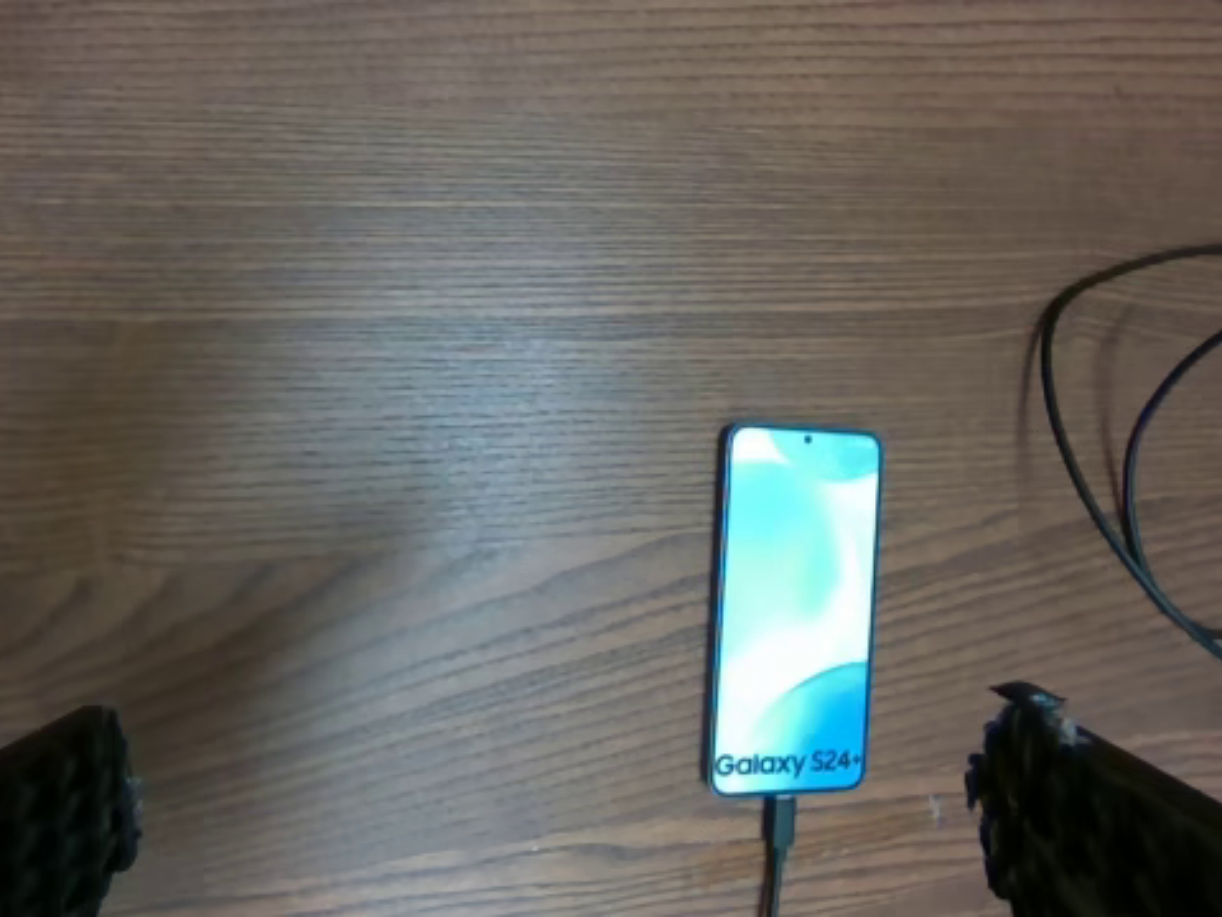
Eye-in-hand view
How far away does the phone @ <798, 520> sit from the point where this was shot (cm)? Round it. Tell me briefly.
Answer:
The camera is separated from the phone @ <798, 520> by 35 centimeters.
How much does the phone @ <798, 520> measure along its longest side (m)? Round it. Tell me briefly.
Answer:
At full length, the phone @ <798, 520> measures close to 0.16 meters.
